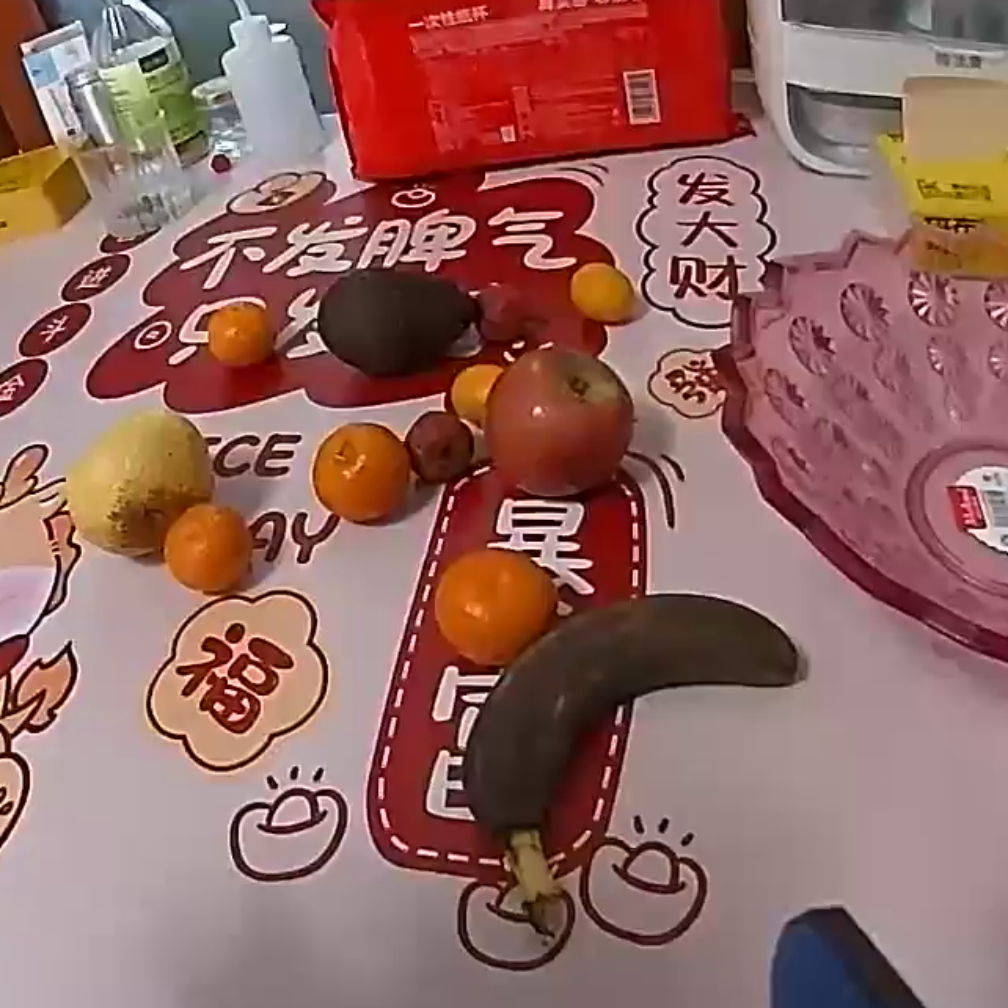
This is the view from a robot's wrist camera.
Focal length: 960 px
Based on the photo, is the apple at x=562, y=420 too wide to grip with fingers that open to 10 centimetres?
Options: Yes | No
No
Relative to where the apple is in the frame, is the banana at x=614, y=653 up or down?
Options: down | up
down
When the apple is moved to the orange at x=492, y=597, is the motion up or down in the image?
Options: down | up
down
